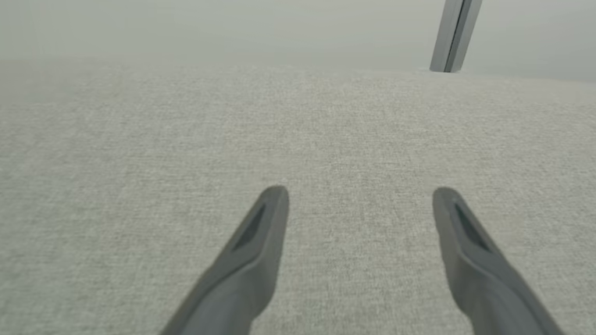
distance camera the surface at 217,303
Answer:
About 7.3 centimeters.
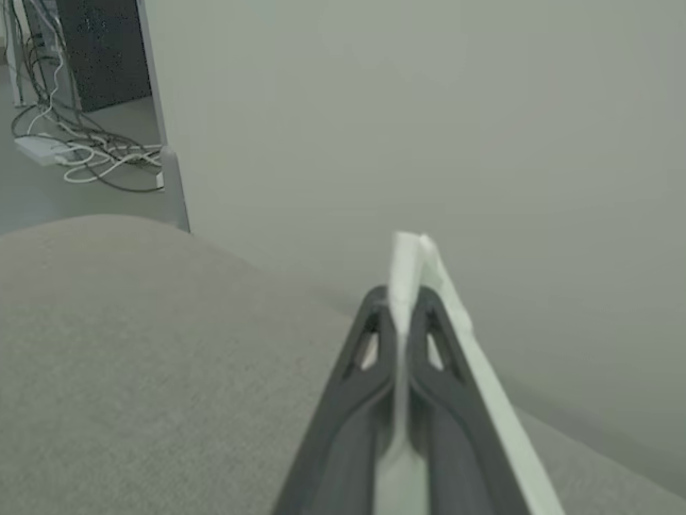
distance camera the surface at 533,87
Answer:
About 46.3 centimeters.
